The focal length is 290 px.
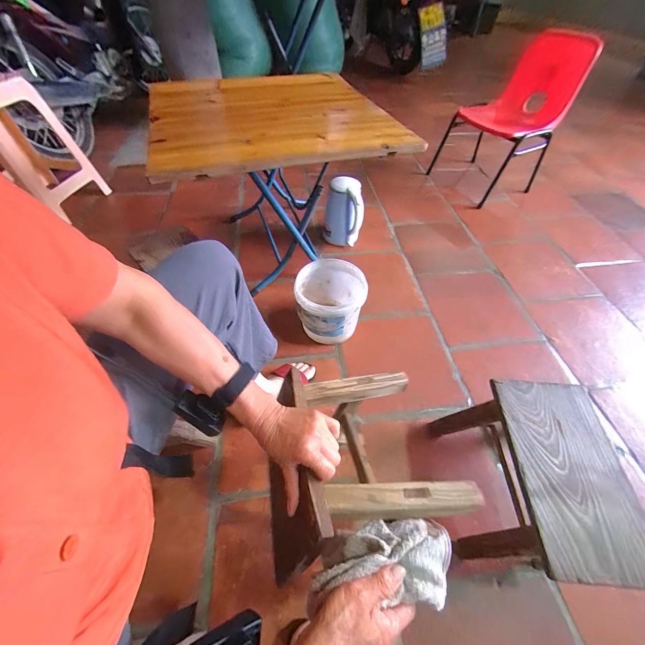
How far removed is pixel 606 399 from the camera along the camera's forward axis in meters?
0.833

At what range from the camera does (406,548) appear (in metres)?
0.327

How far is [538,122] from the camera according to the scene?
1.530 m

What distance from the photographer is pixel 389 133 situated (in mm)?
794

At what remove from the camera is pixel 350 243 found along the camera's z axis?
121.3 cm

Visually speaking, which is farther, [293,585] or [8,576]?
[293,585]

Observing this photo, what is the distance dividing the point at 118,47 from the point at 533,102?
2494mm

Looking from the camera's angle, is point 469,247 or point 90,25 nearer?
point 469,247

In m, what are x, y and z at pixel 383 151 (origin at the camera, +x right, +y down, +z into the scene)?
(0.148, -0.416, 0.693)

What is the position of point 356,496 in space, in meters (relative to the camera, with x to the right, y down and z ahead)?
(0.044, 0.226, 0.369)

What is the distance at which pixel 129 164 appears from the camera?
5.514ft

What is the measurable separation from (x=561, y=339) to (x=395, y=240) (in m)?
0.708

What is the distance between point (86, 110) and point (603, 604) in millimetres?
2686

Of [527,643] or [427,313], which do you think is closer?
[527,643]

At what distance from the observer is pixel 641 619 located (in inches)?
21.31

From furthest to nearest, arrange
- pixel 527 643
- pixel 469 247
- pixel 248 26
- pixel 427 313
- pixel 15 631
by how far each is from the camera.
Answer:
pixel 248 26 > pixel 469 247 > pixel 427 313 > pixel 527 643 > pixel 15 631

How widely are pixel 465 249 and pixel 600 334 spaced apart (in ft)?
1.852

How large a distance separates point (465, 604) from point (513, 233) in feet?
5.418

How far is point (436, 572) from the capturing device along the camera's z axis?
1.050ft

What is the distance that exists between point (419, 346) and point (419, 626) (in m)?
0.624

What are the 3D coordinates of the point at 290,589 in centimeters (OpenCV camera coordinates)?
(-6.2, 52.3, 55.9)

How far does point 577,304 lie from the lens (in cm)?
106.8

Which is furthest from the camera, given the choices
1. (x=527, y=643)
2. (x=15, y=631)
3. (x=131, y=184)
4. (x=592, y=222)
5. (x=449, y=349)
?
(x=131, y=184)
